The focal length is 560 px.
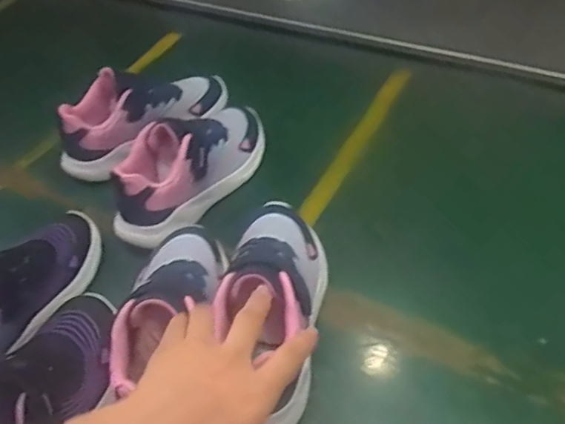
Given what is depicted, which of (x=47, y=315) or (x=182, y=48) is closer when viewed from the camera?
(x=47, y=315)

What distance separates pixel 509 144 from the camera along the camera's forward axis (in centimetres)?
71.9

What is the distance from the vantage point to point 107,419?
0.288 m

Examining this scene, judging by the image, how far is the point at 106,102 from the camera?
25.10 inches

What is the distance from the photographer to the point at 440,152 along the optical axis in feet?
2.363

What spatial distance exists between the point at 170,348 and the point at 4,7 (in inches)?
33.14

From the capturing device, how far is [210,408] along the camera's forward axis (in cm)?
30.0

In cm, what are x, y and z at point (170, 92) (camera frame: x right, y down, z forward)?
(-13.1, -14.0, 65.5)

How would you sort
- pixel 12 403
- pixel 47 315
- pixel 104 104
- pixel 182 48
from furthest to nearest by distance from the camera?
1. pixel 182 48
2. pixel 104 104
3. pixel 47 315
4. pixel 12 403

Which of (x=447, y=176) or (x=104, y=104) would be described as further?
(x=447, y=176)

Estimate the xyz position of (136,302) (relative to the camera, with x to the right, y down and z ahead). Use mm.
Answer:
(-107, 67, 413)

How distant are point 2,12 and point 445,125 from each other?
0.751 meters

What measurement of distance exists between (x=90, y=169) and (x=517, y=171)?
52.1 centimetres

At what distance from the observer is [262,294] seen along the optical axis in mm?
402

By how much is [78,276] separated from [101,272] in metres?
0.029

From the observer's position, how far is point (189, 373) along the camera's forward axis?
1.021 feet

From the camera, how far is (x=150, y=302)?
41.5 centimetres

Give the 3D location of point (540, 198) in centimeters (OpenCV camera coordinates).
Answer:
(33.1, -1.8, 72.3)

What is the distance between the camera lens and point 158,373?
0.312m

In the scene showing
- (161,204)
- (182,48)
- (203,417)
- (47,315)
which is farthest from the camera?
(182,48)

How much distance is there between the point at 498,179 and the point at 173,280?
459 millimetres

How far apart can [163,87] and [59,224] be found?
200 mm

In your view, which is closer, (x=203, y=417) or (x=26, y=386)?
(x=203, y=417)
